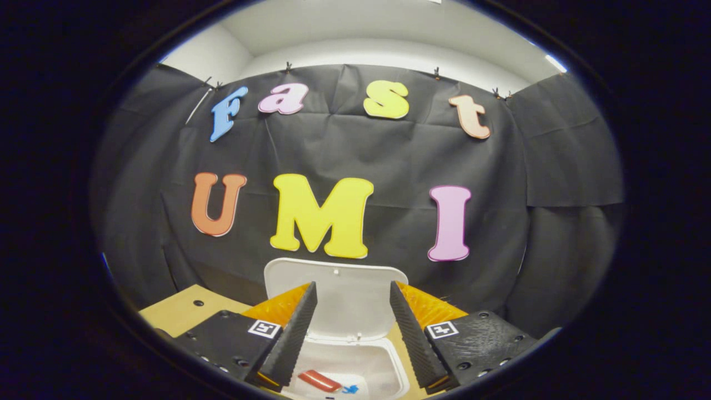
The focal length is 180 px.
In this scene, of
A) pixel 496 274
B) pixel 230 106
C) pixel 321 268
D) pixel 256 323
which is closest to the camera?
pixel 256 323

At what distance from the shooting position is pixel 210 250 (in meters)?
0.55

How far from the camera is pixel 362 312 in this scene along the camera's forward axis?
0.686ft

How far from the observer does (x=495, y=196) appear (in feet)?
1.81

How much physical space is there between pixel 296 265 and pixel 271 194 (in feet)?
1.55

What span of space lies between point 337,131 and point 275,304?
0.65 m

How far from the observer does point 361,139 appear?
0.60 meters

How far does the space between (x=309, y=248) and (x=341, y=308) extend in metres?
0.40

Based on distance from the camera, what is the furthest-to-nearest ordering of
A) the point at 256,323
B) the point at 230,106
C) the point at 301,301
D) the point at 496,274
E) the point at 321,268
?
the point at 230,106
the point at 496,274
the point at 321,268
the point at 301,301
the point at 256,323

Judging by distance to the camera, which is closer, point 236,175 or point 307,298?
point 307,298

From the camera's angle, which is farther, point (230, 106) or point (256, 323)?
point (230, 106)

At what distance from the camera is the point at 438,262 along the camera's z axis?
0.56 m

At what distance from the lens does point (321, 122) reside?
1.989 feet

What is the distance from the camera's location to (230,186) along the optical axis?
584 mm

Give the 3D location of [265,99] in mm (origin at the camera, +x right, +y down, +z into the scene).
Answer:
(-433, -574, 608)

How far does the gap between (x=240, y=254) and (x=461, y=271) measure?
861 mm

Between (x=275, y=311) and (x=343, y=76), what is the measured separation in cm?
94.4

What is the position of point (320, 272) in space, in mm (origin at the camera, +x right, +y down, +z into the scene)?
(-46, 93, 203)

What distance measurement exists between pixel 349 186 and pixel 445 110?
575 mm

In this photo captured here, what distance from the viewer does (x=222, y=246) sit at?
55.7cm

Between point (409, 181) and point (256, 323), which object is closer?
point (256, 323)

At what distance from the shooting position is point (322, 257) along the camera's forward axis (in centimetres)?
58.2

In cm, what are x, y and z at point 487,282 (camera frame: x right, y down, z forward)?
(56.9, 37.5, 54.1)
